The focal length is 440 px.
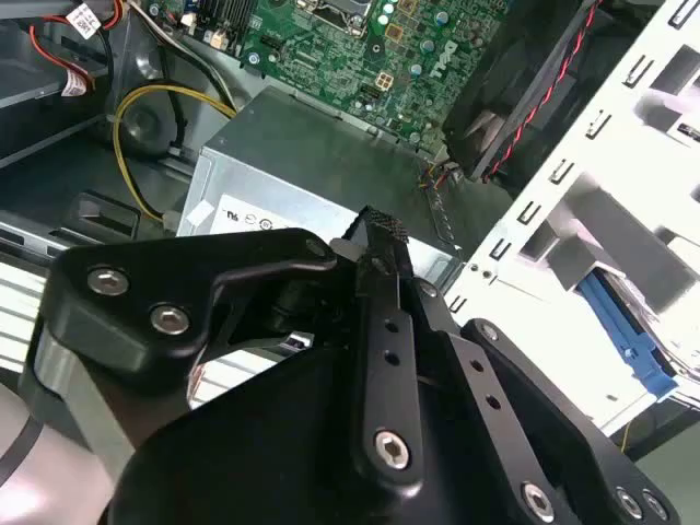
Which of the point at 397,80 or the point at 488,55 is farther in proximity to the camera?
the point at 397,80

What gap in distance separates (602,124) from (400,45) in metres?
0.17

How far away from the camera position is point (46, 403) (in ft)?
0.26

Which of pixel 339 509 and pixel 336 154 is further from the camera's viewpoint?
pixel 336 154

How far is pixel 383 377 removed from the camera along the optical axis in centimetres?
7.9

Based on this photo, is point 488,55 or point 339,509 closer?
point 339,509

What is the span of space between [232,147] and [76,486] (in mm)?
376

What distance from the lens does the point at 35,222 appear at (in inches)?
9.02

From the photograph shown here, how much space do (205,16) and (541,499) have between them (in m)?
0.32

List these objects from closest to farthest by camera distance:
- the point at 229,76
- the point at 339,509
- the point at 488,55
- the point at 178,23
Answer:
the point at 339,509, the point at 488,55, the point at 178,23, the point at 229,76

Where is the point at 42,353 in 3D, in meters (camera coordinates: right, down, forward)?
(-0.054, 0.017, 0.075)

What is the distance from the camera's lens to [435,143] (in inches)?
13.25

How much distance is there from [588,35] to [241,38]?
8.77 inches

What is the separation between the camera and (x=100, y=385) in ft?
0.22

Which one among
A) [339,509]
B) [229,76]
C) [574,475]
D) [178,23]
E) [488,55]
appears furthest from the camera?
[229,76]

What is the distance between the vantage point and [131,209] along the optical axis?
22.9cm

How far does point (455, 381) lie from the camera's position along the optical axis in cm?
9.2

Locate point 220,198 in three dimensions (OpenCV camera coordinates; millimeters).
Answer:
(-63, -30, 214)

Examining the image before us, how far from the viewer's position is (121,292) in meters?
0.07

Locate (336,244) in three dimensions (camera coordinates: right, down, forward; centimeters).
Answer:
(-0.4, -0.5, 13.5)

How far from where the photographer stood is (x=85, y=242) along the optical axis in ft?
0.75

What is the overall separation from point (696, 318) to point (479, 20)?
1.236 feet

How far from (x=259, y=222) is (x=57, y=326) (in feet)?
0.50
